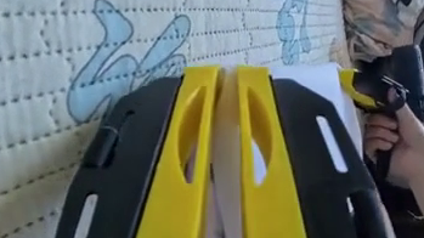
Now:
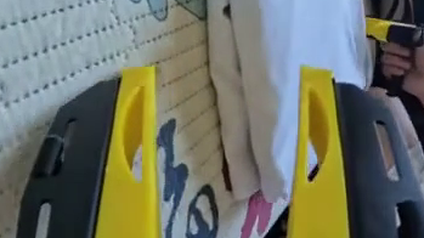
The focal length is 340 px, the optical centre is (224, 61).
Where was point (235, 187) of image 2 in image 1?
out of view
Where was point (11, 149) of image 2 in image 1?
out of view
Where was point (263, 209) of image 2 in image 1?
out of view
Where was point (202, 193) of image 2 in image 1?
out of view
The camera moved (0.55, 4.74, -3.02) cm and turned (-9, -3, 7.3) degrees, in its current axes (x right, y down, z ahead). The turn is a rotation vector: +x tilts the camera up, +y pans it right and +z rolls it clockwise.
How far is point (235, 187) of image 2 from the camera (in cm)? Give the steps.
Same point in image 1: out of view, so can't triangulate
Estimated depth ≈ 18.0 cm
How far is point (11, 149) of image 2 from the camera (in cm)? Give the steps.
Same point in image 1: out of view, so can't triangulate
Estimated depth ≈ 8.9 cm
